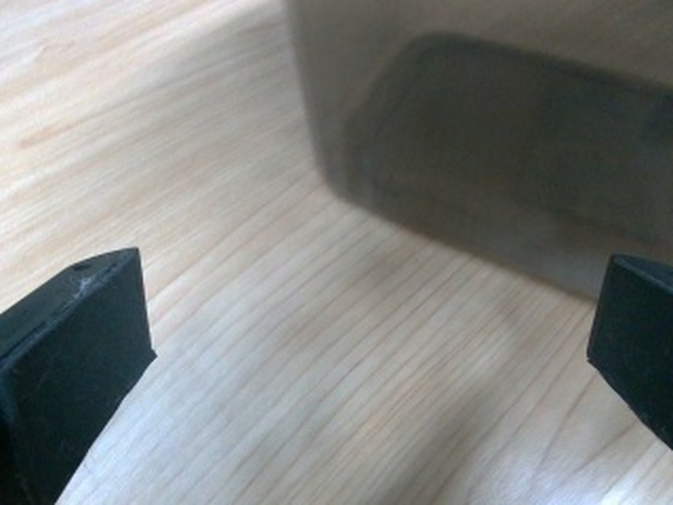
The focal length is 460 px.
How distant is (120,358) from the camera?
0.248 ft

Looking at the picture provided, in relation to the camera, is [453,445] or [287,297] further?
[287,297]

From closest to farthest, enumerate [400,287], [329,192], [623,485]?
[623,485], [400,287], [329,192]

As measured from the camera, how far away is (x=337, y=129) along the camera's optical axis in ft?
0.644

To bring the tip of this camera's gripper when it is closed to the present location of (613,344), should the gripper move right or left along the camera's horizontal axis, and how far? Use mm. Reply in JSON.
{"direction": "right", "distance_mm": 41}

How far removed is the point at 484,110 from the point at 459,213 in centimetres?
6.1

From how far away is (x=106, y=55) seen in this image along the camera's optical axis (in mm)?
228

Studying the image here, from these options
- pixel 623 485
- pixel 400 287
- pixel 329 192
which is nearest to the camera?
pixel 623 485

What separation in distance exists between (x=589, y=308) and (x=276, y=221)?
0.362 ft

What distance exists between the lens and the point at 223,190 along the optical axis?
178 millimetres

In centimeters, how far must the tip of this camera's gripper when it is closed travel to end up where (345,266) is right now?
4.7

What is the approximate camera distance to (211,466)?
0.125 meters

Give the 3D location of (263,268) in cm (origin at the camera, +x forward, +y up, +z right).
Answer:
(15.9, -0.5, -2.5)

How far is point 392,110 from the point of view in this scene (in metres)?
0.203

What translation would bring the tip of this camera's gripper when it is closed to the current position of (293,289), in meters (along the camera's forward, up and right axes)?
(0.042, -0.010, -0.022)

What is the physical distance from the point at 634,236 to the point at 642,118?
6.6 cm

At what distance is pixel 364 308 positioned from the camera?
0.493 feet

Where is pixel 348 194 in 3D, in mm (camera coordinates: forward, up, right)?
(176, 22, 4)

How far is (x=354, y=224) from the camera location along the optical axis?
0.554 ft

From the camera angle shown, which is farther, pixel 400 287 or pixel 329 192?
pixel 329 192

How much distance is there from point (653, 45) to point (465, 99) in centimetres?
10.4

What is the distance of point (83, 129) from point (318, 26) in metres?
0.128

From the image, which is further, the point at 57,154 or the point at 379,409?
the point at 57,154

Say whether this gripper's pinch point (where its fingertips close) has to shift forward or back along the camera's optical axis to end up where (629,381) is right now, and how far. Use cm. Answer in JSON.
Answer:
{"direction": "back", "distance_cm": 3.4}

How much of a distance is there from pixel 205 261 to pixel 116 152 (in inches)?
2.83

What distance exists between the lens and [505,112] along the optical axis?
7.90 inches

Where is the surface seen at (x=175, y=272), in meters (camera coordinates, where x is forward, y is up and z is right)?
(0.158, -0.007, -0.056)
